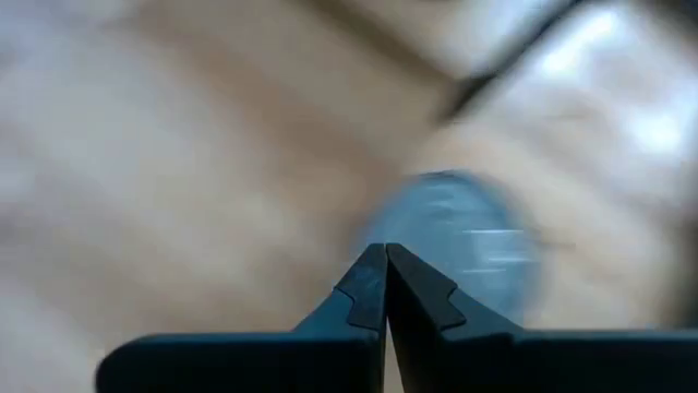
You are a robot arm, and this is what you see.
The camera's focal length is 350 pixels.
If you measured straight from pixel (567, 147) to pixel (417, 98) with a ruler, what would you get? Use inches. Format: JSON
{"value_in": 4.2}
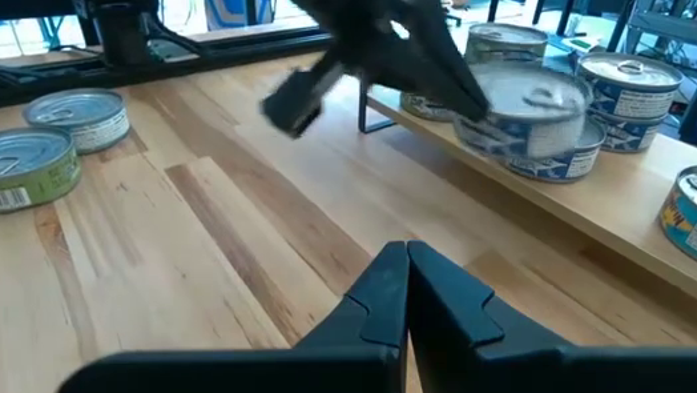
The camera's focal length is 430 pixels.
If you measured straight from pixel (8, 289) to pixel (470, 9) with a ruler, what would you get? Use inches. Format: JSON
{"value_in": 171.6}
